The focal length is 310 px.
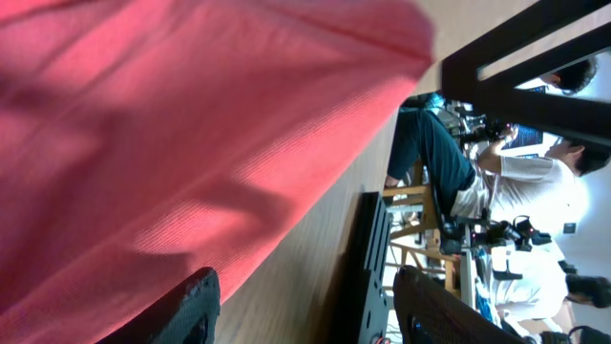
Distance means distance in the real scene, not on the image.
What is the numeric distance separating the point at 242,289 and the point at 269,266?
2.8cm

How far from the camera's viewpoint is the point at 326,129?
0.355 feet

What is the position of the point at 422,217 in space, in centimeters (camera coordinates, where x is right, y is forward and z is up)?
(66.2, 179.6, -25.9)

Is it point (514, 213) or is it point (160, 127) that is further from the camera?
point (514, 213)

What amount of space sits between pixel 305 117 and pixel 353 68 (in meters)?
0.030

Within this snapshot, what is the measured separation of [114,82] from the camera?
11.7 cm

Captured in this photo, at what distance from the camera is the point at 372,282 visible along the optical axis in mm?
289

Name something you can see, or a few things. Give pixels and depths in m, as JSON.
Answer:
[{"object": "shirt", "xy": [143, 114], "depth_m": 0.119}]

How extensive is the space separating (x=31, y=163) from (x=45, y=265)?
32mm

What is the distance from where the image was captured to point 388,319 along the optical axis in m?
0.312

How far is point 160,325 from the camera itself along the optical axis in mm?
60

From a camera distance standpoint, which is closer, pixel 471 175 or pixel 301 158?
pixel 301 158

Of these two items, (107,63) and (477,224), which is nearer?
(107,63)

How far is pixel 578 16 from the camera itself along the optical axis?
0.088m

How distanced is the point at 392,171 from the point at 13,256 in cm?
168.4

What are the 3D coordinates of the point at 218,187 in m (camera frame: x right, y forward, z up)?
(-0.031, 0.106, -0.005)

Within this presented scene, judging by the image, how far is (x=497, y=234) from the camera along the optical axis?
1.447 metres

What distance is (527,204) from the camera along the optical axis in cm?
149.2
